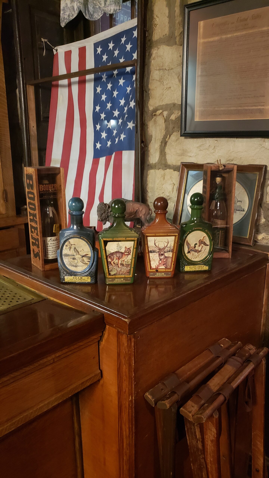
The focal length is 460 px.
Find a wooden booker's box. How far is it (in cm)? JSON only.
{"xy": [36, 212], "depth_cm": 159.5}
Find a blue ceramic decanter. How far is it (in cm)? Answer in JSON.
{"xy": [77, 249], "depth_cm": 151.9}
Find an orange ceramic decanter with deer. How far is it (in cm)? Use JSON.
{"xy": [160, 243], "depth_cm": 154.9}
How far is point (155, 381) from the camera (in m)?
1.437
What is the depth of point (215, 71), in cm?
192.9
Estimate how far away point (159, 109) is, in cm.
215.5
